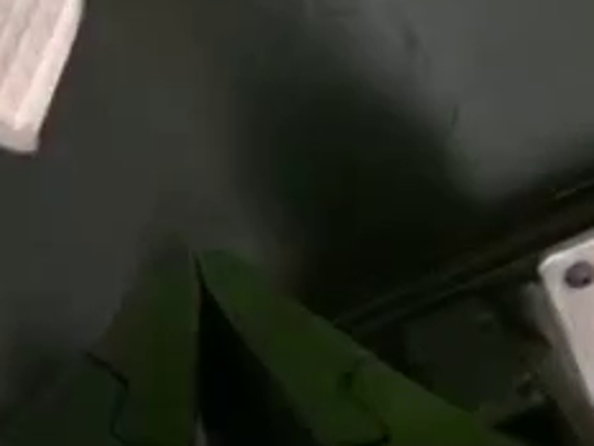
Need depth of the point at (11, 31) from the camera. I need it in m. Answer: The estimated depth of the point at (11, 31) from the camera is 0.206 metres.
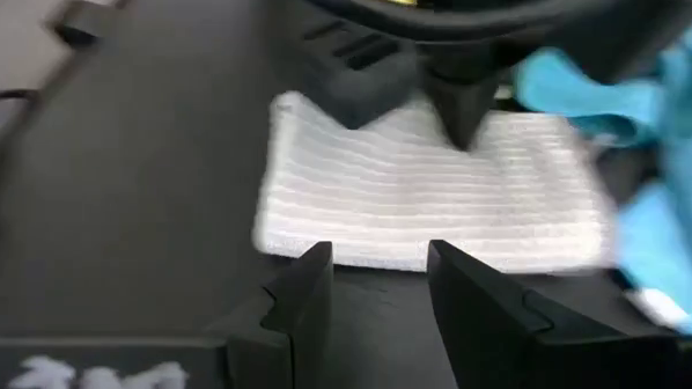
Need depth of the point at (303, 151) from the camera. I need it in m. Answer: The estimated depth of the point at (303, 151) from the camera is 0.211 metres.
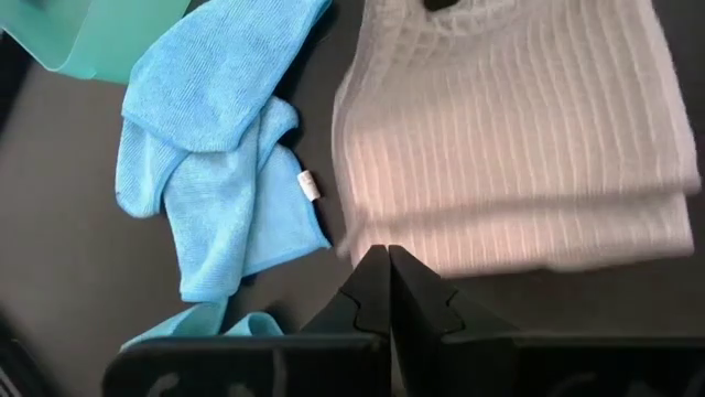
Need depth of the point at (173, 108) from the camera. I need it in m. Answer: The estimated depth of the point at (173, 108) from the camera is 0.257 metres.
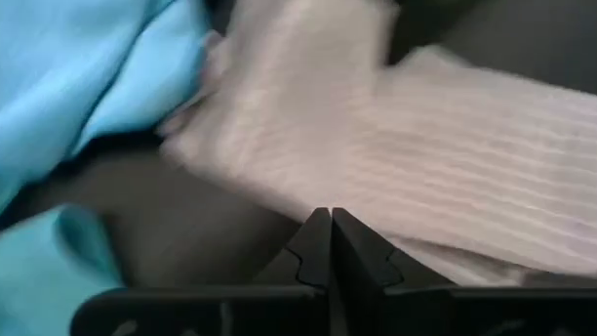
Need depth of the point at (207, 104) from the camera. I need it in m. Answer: The estimated depth of the point at (207, 104) from the camera is 0.163 metres.
